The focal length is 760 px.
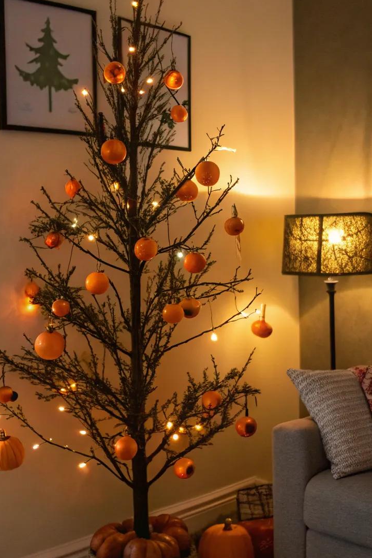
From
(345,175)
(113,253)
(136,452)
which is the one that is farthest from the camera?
(345,175)

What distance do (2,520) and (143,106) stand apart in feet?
5.14

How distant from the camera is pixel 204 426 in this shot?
2724mm

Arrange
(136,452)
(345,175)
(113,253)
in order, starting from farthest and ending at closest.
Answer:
(345,175) → (113,253) → (136,452)

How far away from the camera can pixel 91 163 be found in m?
2.89

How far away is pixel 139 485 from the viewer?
2629 mm

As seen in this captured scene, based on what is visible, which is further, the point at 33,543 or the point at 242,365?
the point at 242,365

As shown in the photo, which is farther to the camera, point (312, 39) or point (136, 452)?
point (312, 39)

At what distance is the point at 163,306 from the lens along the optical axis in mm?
2713

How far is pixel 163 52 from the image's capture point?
3130mm

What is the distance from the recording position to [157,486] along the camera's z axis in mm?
3179

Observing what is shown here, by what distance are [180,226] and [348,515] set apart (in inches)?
55.3

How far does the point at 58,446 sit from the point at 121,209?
36.5 inches

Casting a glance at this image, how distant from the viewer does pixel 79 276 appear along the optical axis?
9.45ft

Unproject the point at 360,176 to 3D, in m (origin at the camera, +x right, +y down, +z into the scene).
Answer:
(0.80, -0.47, 3.47)

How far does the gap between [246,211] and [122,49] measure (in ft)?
3.12

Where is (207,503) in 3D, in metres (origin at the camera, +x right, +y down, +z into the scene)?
(0.09, 1.00, 3.37)

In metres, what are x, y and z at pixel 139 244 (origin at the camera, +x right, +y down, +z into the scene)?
(-0.14, -0.11, 2.34)

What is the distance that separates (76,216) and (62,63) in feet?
1.84

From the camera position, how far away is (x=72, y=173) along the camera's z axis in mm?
2859

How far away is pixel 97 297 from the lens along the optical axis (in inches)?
116

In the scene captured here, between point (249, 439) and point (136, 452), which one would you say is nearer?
point (136, 452)

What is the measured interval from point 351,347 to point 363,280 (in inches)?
12.7
